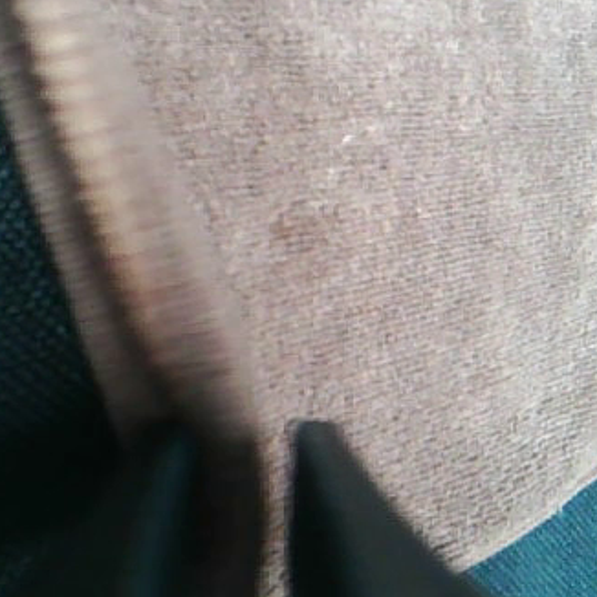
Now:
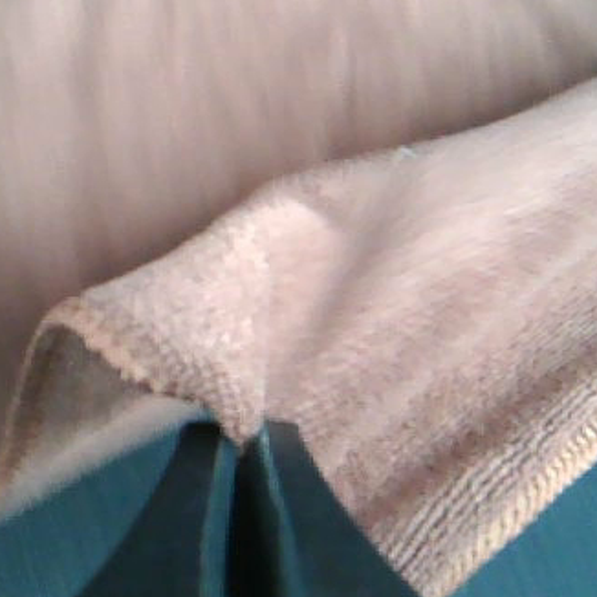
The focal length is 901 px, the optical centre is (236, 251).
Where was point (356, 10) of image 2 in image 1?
out of view
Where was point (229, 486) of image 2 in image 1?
on the gripper
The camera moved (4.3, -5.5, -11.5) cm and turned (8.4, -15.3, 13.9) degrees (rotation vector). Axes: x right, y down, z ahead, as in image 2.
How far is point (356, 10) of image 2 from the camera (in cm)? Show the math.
In image 1: out of view, so can't triangulate
Depth ≈ 30.8 cm
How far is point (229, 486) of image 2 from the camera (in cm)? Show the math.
In image 1: it moves with the camera, so can't triangulate
Depth ≈ 10.0 cm
